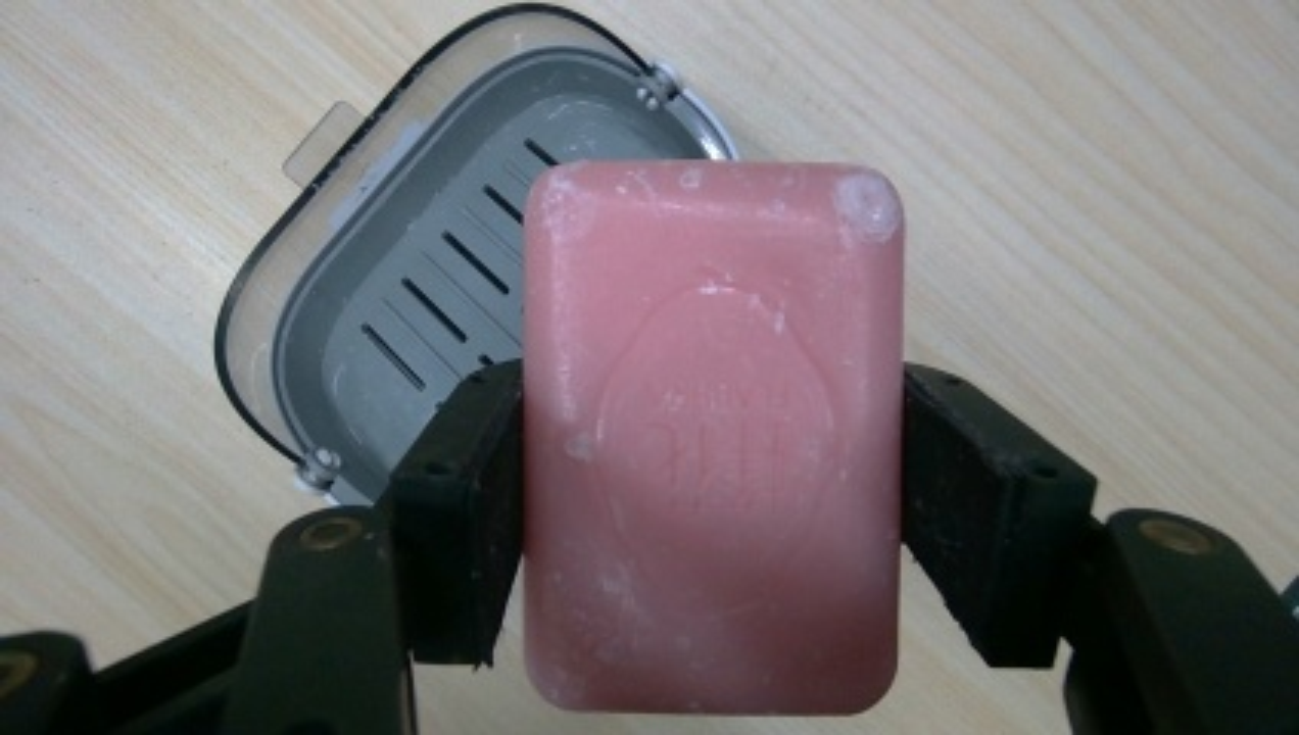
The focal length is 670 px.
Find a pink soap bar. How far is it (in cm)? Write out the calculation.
Pixel: (715, 267)
Edges: (528, 437), (899, 437)
Size in the image = 899 - 528 = 371 px
Actual size ≈ 4.7 cm
Depth = focal length * actual size / size in the image = 670 * 4.7 / 371 = 8.5 cm
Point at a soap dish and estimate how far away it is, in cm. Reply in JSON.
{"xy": [372, 310], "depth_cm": 17.3}
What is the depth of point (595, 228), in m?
0.081
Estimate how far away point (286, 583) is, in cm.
6.0
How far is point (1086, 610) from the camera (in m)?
0.068
